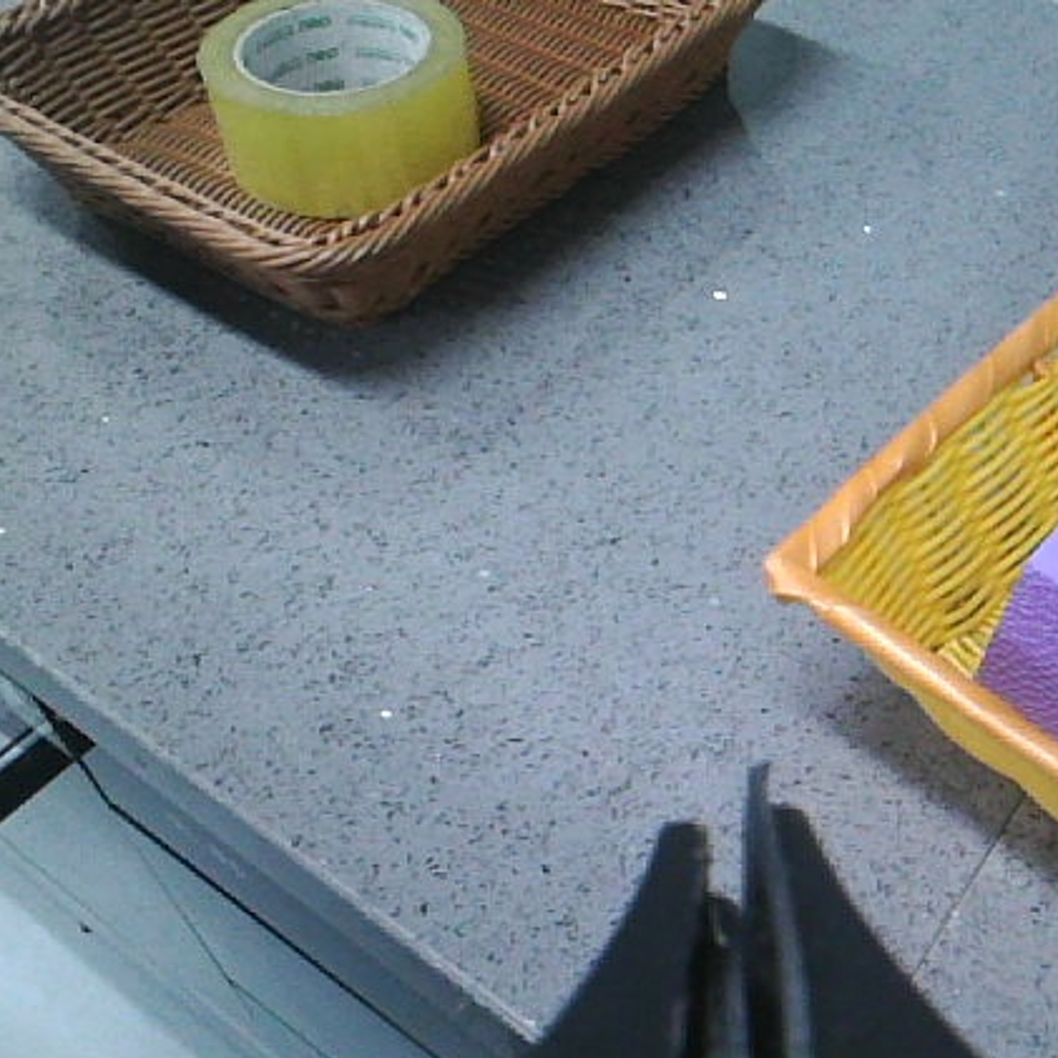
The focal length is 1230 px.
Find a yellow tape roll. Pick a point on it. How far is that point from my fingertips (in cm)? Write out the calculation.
Where the fingertips would meet: at (745, 913), depth ~ 11.7 cm
Yellow tape roll: at (345, 99), depth ~ 49.8 cm
Ahead = object depth - fingertip depth = 49.8 - 11.7 = 38.1 cm
Right of the fingertips ~ -15.0 cm
Down from the fingertips ~ -22.2 cm
Distance = sqrt(ahead**2 + right**2 + down**2) = sqrt(38.1**2 + (-15.0)**2 + (-22.2)**2) = 46.6 cm
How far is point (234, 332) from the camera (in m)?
0.504
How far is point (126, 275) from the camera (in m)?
0.527
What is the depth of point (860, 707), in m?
0.394
